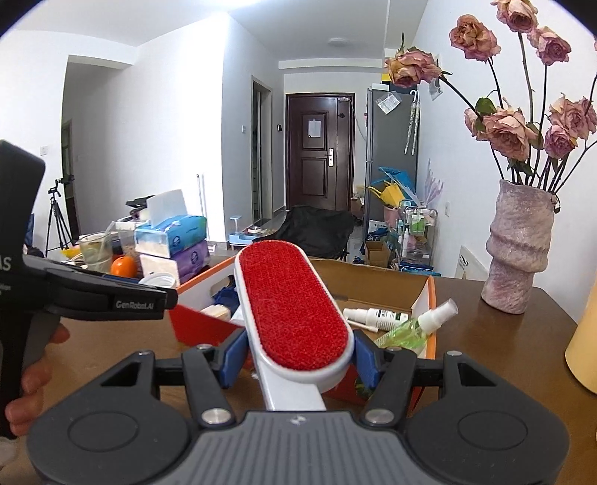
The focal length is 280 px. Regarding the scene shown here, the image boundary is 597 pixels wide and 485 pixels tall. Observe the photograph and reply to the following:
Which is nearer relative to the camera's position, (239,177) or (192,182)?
(192,182)

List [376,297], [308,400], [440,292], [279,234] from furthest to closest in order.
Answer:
[279,234], [440,292], [376,297], [308,400]

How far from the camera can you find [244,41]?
8.149 feet

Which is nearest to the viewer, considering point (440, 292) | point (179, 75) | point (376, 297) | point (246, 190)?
point (376, 297)

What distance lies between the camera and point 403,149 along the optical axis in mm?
2622

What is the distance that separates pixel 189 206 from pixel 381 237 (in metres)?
2.089

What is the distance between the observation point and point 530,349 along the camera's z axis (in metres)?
0.319

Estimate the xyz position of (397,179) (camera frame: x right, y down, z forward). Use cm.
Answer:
(88.9, -82.1, 232.8)

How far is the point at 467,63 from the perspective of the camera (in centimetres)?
98.8

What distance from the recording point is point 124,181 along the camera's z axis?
2.924m

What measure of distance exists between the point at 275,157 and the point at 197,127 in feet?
5.911

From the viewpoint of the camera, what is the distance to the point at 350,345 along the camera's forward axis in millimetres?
119

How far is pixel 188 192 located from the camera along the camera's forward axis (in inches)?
110.44

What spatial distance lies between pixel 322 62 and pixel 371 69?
0.790 metres

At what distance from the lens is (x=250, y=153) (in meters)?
3.338

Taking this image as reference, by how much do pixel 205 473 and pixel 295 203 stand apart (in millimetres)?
4990

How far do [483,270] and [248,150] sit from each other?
10.057ft

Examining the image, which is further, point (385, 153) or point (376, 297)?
point (385, 153)

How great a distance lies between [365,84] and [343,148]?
1.231 m

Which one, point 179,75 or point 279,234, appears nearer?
point 279,234

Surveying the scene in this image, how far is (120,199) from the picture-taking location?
3.040 metres

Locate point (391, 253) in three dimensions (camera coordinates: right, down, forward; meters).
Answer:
(0.759, -0.132, 2.213)

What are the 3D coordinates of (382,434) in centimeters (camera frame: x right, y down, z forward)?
(1.8, 3.5, 5.0)
